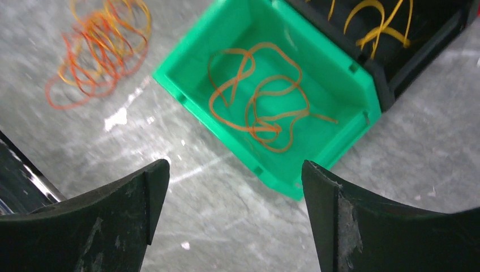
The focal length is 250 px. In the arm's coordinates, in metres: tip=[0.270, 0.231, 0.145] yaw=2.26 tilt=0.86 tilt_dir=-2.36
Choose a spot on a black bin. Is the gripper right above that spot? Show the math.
Black bin: at (442, 17)
Going straight down, the gripper lands at: (245, 156)
Gap right in the image ≈ 0.185 m
Gap up in the image ≈ 0.130 m
Image right, in the arm's axes = (cos(yaw), sin(yaw)) = (cos(2.26), sin(2.26)) = (-0.636, 0.772)
Image up, in the arm's axes = (-sin(yaw), cos(yaw)) = (-0.772, -0.636)
Move = gap right × image right + gap up × image up = 0.185 × (-0.636, 0.772) + 0.130 × (-0.772, -0.636) = (-0.218, 0.060) m
New position = tip + move = (0.270, 0.231) + (-0.218, 0.060) = (0.052, 0.291) m
Length of the move = √((-0.218)² + 0.060²) = 0.226 m
Lined up (within 0.02 m)? 0.226 ≥ 0.02, so no
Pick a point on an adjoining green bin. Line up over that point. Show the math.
Adjoining green bin: at (239, 24)
Going straight down, the gripper lands at: (245, 156)
Gap right in the image ≈ -0.011 m
Gap up in the image ≈ 0.131 m
Image right, in the arm's axes = (cos(yaw), sin(yaw)) = (cos(2.26), sin(2.26)) = (-0.636, 0.772)
Image up, in the arm's axes = (-sin(yaw), cos(yaw)) = (-0.772, -0.636)
Move = gap right × image right + gap up × image up = -0.011 × (-0.636, 0.772) + 0.131 × (-0.772, -0.636) = (-0.094, -0.092) m
New position = tip + move = (0.270, 0.231) + (-0.094, -0.092) = (0.176, 0.139) m
Length of the move = √((-0.094)² + (-0.092)²) = 0.132 m
Lined up before the move (within 0.02 m)? 0.132 ≥ 0.02, so no
